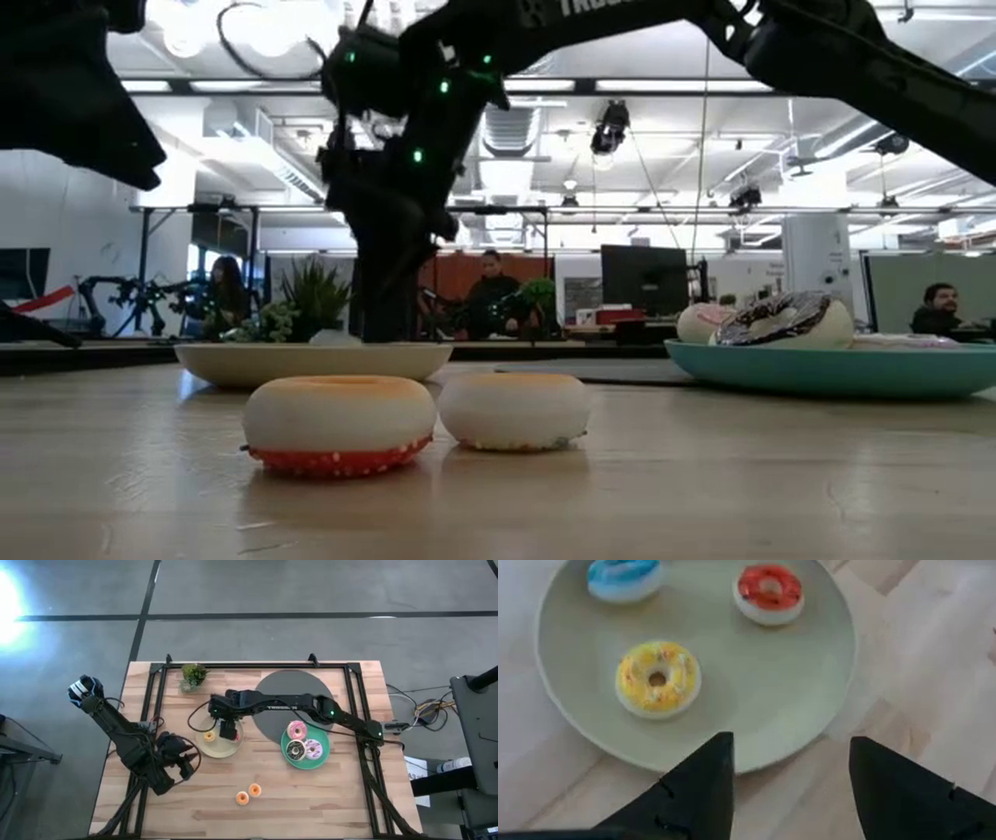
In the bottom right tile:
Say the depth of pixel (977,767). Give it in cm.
Roughly 28.7 centimeters.
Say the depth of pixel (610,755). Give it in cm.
Roughly 24.2 centimeters.
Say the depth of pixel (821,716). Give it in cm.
Roughly 25.3 centimeters.
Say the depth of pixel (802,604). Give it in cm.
Roughly 29.3 centimeters.
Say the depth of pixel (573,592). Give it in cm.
Roughly 26.3 centimeters.
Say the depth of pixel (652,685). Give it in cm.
Roughly 25.2 centimeters.
